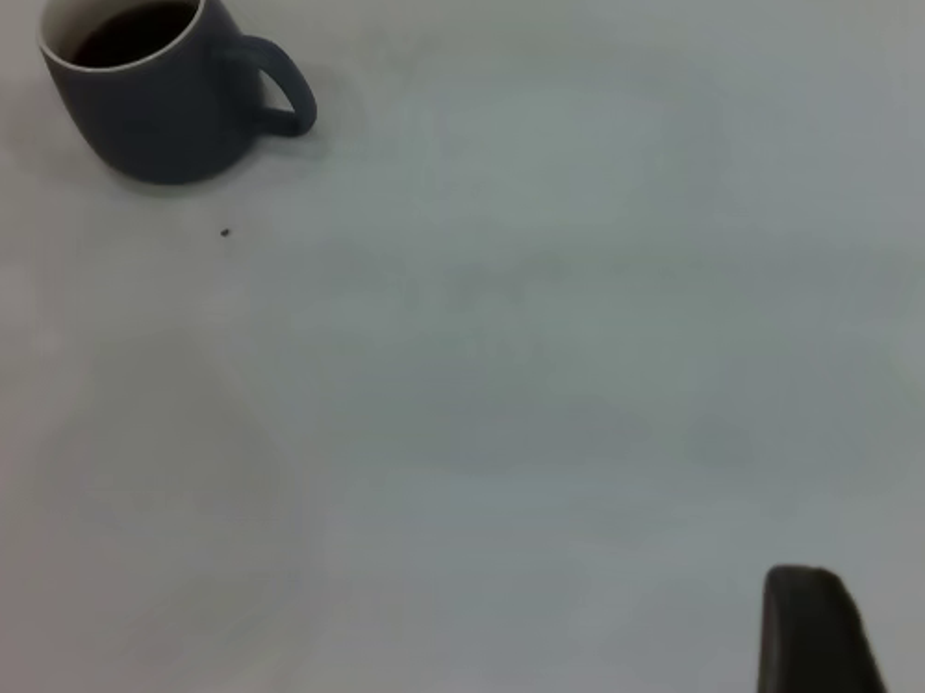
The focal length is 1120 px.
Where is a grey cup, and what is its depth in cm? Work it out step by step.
Position in the image: (158, 91)
Endpoints: (68, 112), (238, 28)
Span in the image = √((238 - 68)² + (112 - 28)²) = 190 px
Real span ≈ 9.1 cm
Distance = focal length × real span / span in the image = 1120 × 9.1 / 190 = 53.6 cm
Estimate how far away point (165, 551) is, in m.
0.496
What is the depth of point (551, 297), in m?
0.558
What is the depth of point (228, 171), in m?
0.603
